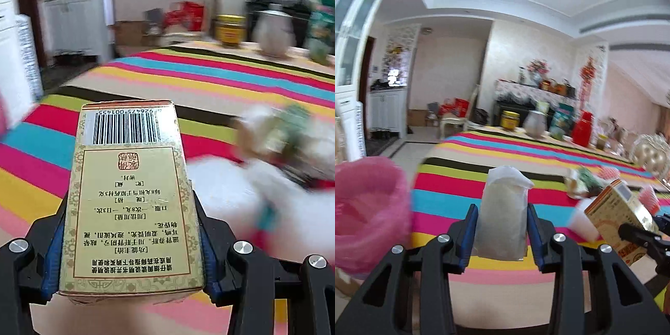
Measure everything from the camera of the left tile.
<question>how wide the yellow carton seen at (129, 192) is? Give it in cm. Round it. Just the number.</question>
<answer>5</answer>
